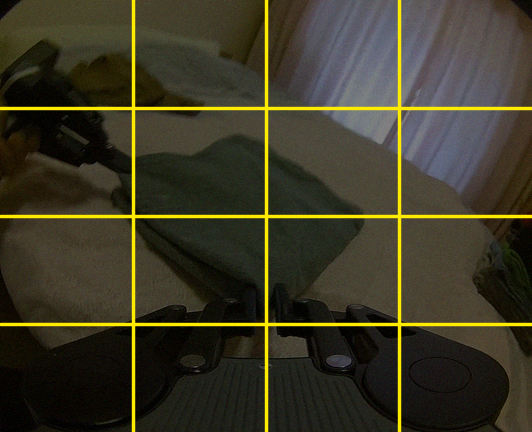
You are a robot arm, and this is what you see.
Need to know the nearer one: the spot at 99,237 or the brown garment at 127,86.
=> The spot at 99,237.
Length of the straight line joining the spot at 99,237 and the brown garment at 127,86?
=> 53 cm.
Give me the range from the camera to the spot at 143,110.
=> 47 cm.
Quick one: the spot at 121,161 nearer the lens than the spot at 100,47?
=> Yes.
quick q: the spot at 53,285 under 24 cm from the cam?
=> Yes.
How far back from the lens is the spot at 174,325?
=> 8 cm.
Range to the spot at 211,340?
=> 7 cm.
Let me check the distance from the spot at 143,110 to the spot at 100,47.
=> 47 cm.
